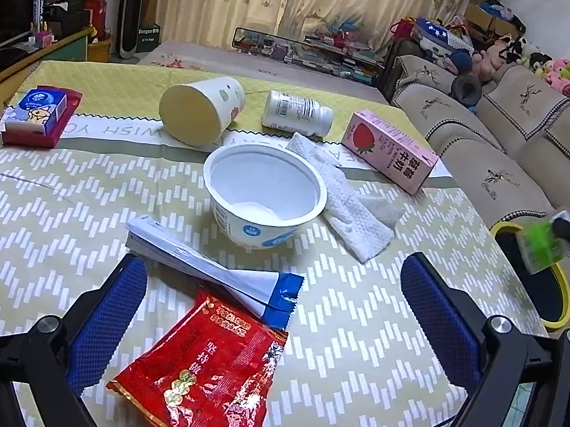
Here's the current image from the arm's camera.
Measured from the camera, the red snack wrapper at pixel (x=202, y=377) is 5.9 in away.
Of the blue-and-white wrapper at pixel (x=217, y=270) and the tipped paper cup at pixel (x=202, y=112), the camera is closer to the blue-and-white wrapper.
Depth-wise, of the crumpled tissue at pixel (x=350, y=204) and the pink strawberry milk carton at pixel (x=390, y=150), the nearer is the crumpled tissue.
